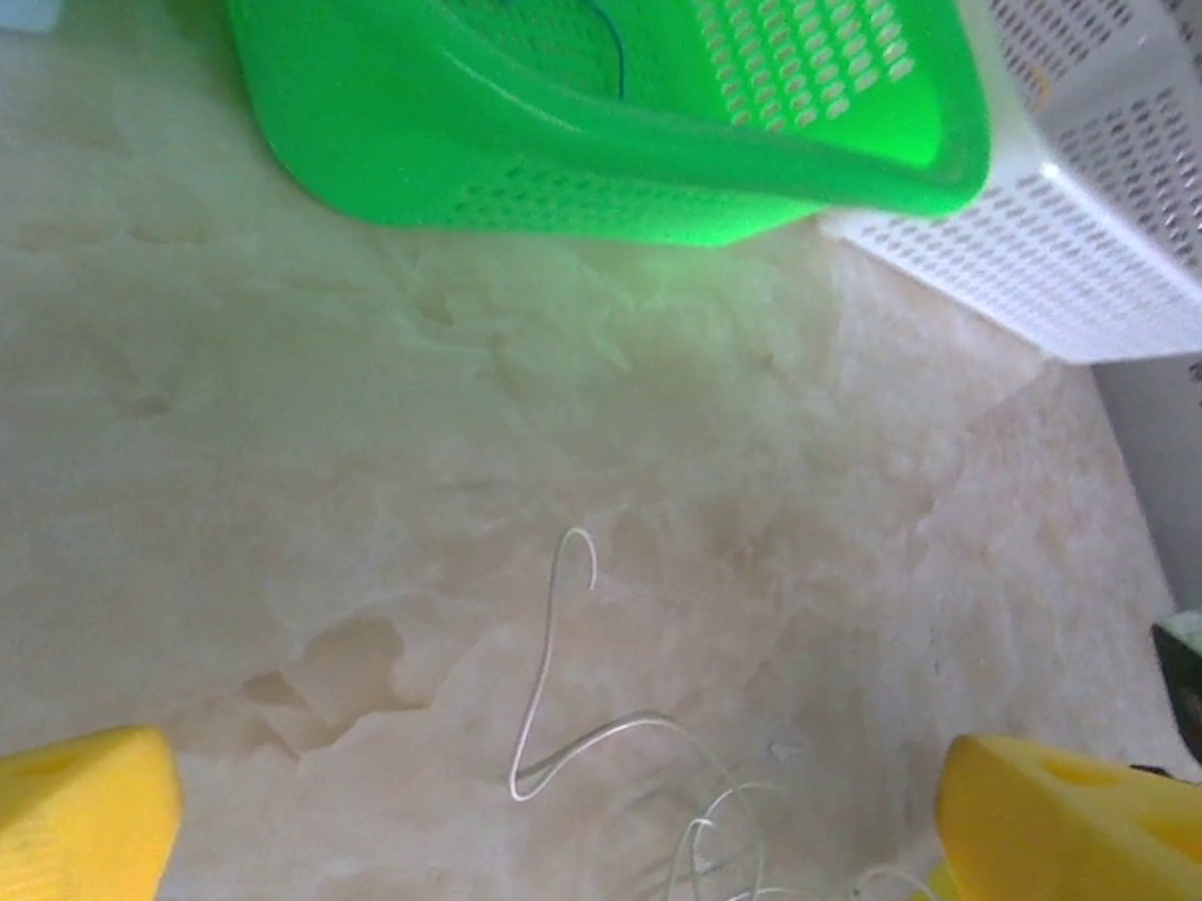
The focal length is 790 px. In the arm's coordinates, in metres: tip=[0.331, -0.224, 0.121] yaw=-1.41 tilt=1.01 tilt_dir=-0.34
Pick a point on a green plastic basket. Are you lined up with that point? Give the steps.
Green plastic basket: pixel (654, 120)
Where the gripper would land if lowered vertically: (267, 779)
Gap right in the image ≈ 0.026 m
Gap up in the image ≈ 0.122 m
Image right, in the arm's axes = (cos(yaw), sin(yaw)) = (cos(-1.41), sin(-1.41)) = (0.160, -0.987)
Image up, in the arm's axes = (-sin(yaw), cos(yaw)) = (0.987, 0.160)
Move = gap right × image right + gap up × image up = 0.026 × (0.160, -0.987) + 0.122 × (0.987, 0.160) = (0.125, -0.006) m
Target = tip + move = (0.331, -0.224) + (0.125, -0.006) = (0.456, -0.230) m
Length of the move = √(0.125² + (-0.006)²) = 0.125 m
Lined up (within 0.02 m)? 0.125 ≥ 0.02, so no
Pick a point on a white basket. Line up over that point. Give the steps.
White basket: pixel (1075, 250)
Where the gripper would land if lowered vertically: (267, 779)
Gap right in the image ≈ 0.287 m
Gap up in the image ≈ 0.220 m
Image right, in the arm's axes = (cos(yaw), sin(yaw)) = (cos(-1.41), sin(-1.41)) = (0.160, -0.987)
Image up, in the arm's axes = (-sin(yaw), cos(yaw)) = (0.987, 0.160)
Move = gap right × image right + gap up × image up = 0.287 × (0.160, -0.987) + 0.220 × (0.987, 0.160) = (0.263, -0.248) m
Target = tip + move = (0.331, -0.224) + (0.263, -0.248) = (0.594, -0.472) m
Length of the move = √(0.263² + (-0.248)²) = 0.361 m
Already lined up (within 0.02 m)? 0.361 ≥ 0.02, so no
